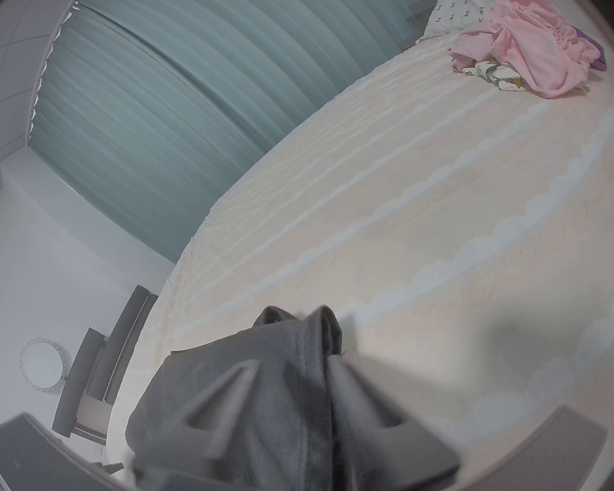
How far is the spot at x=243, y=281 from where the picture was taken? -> ~25 cm.
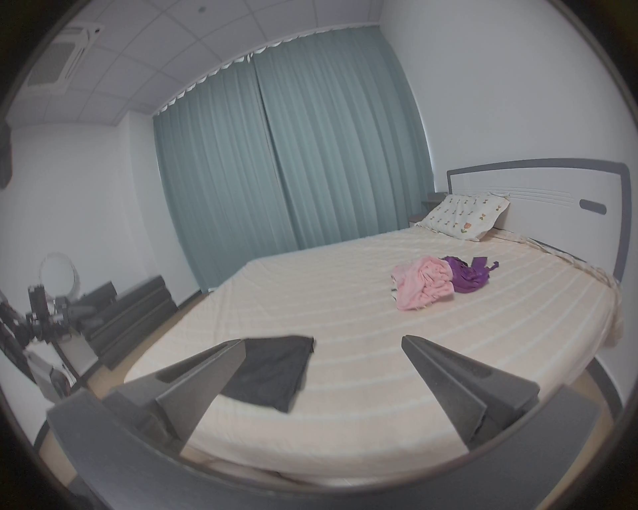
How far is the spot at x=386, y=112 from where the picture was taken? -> ~138 cm.
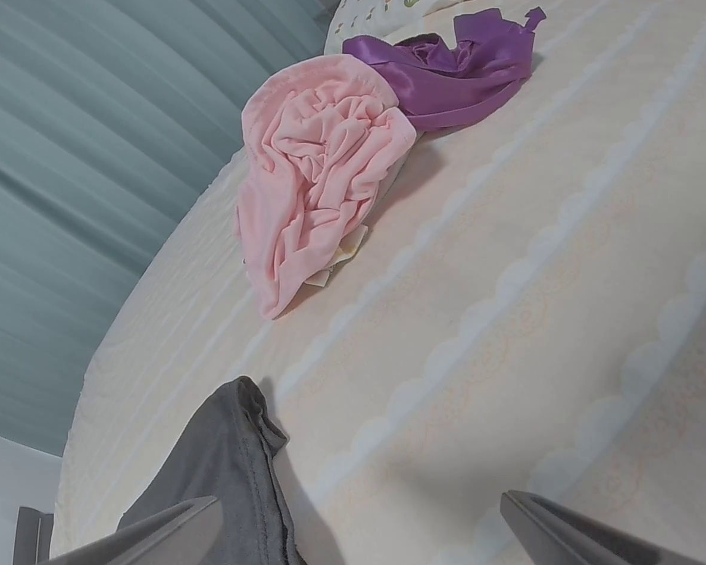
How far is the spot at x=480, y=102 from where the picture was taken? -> ~25 cm.
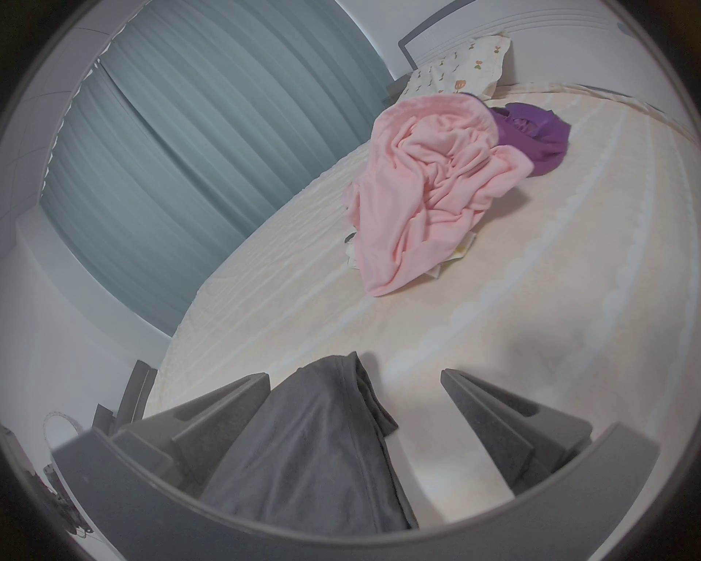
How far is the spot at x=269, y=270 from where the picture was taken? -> ~42 cm.
